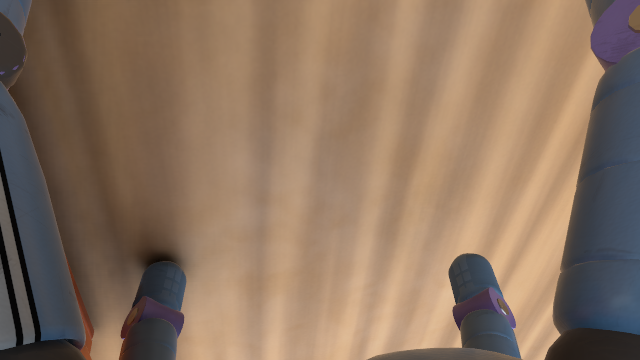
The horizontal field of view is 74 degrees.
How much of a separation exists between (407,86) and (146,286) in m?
0.15

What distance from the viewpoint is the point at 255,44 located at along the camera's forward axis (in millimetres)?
169

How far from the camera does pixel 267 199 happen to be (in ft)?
0.71

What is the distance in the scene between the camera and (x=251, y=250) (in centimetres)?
23.4

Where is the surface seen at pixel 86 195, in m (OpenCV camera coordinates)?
(-0.103, 0.007, 0.189)

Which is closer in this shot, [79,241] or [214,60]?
[214,60]

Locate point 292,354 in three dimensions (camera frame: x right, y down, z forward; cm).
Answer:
(-1.9, 12.3, 30.2)

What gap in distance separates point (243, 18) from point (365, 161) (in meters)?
0.09

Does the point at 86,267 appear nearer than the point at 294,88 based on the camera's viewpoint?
No

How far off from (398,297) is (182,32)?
0.715 feet

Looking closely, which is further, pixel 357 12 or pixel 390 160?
pixel 390 160

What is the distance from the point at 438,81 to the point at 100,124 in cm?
14.9

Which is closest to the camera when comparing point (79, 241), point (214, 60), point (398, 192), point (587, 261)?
point (587, 261)

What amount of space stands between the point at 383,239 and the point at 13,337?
21.9 cm

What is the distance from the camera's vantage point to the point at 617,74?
0.232ft

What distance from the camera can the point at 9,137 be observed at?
65 millimetres

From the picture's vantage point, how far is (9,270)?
53mm

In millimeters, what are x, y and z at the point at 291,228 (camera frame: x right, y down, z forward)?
(-15, 26, 232)

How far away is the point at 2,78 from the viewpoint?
0.07 metres

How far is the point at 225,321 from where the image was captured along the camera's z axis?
0.861 ft

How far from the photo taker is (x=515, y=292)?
33.0 cm

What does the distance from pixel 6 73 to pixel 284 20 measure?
0.11 m

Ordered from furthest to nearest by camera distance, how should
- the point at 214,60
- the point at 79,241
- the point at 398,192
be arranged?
the point at 398,192
the point at 79,241
the point at 214,60
